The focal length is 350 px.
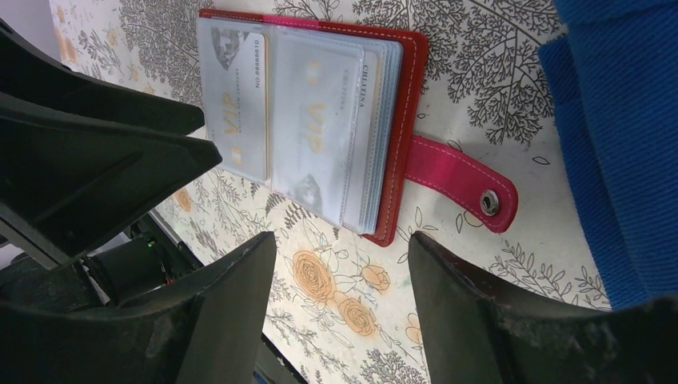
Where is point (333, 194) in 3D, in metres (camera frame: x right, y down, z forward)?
(-0.004, -0.001, 0.183)

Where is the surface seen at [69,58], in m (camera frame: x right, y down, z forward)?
(-0.337, -0.171, 0.422)

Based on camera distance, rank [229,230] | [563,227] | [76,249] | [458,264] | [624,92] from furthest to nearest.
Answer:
[229,230]
[76,249]
[563,227]
[458,264]
[624,92]

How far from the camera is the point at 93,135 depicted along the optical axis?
145mm

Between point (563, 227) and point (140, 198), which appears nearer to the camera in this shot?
point (563, 227)

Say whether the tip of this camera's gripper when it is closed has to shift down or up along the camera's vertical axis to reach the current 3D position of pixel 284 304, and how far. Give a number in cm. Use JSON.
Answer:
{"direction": "down", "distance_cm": 6.9}

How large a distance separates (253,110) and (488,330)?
0.17m

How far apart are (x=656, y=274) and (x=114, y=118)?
0.880 feet

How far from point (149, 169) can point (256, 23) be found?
3.71 inches

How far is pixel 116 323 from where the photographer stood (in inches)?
1.84

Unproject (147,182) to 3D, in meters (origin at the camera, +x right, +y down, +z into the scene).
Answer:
(-0.092, -0.007, 0.162)

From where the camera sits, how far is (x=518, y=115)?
0.13 m

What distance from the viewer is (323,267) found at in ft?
0.75

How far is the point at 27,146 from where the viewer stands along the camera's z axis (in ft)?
0.44

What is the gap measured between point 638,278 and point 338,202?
0.406 ft

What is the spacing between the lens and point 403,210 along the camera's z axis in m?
0.17

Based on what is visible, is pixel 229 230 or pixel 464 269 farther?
pixel 229 230

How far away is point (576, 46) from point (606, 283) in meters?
0.08

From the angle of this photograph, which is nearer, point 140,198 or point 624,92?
point 624,92

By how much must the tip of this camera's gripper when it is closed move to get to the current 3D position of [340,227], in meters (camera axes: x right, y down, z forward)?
(0.000, 0.000, 0.057)

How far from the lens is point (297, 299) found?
262 mm

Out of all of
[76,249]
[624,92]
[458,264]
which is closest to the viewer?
[624,92]

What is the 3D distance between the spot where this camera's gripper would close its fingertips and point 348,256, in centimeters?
6.3

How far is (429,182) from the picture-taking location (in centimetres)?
15.5

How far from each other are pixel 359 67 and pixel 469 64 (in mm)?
45

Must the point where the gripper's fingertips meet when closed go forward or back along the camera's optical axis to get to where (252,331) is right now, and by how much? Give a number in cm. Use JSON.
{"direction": "back", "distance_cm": 3.7}

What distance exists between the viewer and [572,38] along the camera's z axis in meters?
0.09
